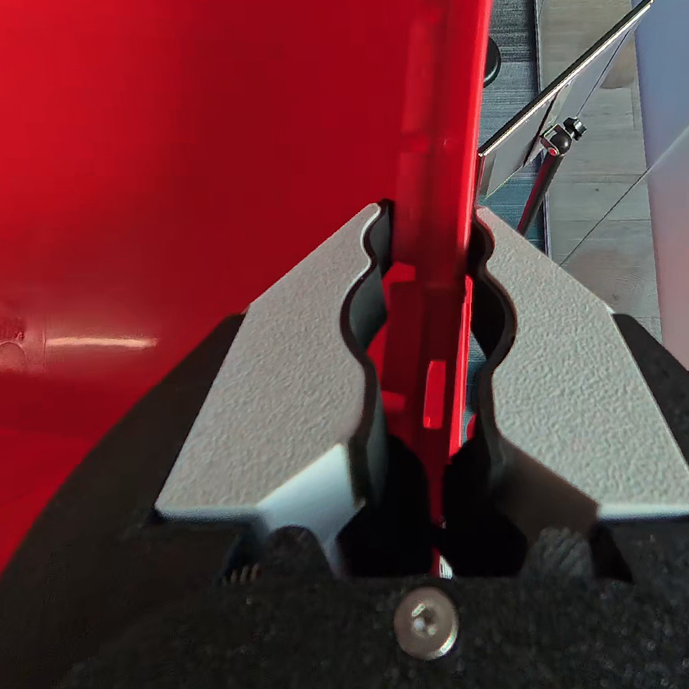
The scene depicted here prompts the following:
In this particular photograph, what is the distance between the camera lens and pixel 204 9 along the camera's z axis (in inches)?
8.53

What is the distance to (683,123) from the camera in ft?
1.953

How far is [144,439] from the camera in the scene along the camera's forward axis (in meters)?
0.081

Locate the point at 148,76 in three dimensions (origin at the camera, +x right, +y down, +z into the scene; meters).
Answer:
(-0.083, -0.120, 0.232)

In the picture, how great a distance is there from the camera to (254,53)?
0.214 m

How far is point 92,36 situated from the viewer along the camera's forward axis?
236 millimetres

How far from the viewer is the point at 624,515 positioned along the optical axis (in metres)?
0.062

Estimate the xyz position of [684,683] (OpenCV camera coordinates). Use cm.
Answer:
(3.0, 2.9, 4.6)

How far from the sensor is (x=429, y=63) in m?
0.119

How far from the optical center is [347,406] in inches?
3.16

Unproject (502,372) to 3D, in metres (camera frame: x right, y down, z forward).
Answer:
(0.026, 0.004, 0.081)

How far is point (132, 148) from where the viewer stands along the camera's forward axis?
0.794 ft
